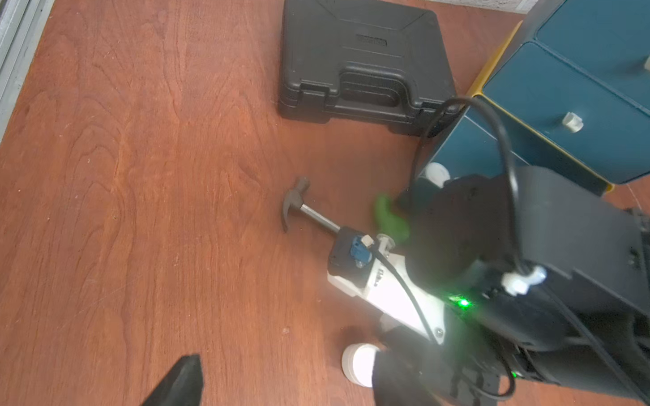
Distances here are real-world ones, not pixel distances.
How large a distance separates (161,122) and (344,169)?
242 millimetres

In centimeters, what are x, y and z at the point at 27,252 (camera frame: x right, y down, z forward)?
(-30.0, 4.7, 27.1)

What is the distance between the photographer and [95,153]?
32.3 centimetres

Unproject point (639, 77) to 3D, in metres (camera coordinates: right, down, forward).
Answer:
(0.274, -0.105, 0.295)

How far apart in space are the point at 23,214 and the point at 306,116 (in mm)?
336

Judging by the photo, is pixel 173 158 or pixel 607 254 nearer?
pixel 607 254

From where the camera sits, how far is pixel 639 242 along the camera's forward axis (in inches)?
6.39

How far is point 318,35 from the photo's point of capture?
38.6cm

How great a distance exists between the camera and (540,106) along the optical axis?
34.9 cm

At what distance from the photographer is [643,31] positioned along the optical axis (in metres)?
0.276

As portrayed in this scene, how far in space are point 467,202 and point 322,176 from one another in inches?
8.83

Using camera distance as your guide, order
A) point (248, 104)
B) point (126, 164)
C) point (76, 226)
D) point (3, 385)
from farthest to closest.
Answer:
1. point (248, 104)
2. point (126, 164)
3. point (76, 226)
4. point (3, 385)

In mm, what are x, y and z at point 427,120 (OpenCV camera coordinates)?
(130, -101, 406)

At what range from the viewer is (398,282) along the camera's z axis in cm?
22.7

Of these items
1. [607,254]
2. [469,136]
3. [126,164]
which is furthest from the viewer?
[469,136]

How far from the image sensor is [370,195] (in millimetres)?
392

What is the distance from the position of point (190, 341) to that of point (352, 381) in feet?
0.531

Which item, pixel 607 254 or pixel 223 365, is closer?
pixel 607 254

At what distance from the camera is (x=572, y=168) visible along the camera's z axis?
37.4 centimetres

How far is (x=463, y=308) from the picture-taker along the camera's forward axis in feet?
0.599

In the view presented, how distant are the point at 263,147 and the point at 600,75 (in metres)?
0.345

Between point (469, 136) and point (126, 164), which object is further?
point (469, 136)

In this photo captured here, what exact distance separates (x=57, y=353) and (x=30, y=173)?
18.5cm
